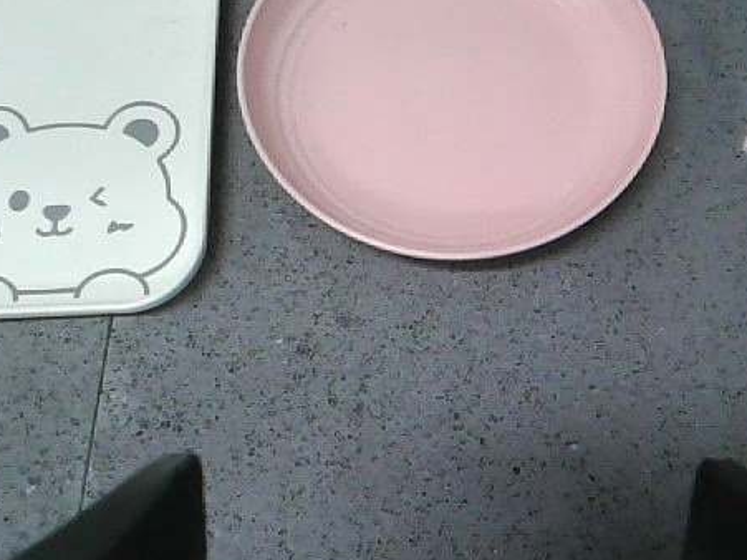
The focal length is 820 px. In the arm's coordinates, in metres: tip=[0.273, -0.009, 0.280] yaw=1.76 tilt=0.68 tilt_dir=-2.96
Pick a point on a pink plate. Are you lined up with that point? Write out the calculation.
Pink plate: at (456, 98)
Where the gripper would land if lowered vertically: (440, 557)
Offset right in the image ≈ 0.004 m
Offset up in the image ≈ 0.214 m
Image right, in the arm's axes = (cos(yaw), sin(yaw)) = (cos(1.76), sin(1.76)) = (-0.188, 0.982)
Image up, in the arm's axes = (-sin(yaw), cos(yaw)) = (-0.982, -0.188)
Move = offset right × image right + offset up × image up = 0.004 × (-0.188, 0.982) + 0.214 × (-0.982, -0.188) = (-0.211, -0.036) m
New position = tip + move = (0.273, -0.009) + (-0.211, -0.036) = (0.062, -0.045) m
Distance to move = √((-0.211)² + (-0.036)²) = 0.214 m
Lined up (within 0.02 m)? 0.214 ≥ 0.02, so no
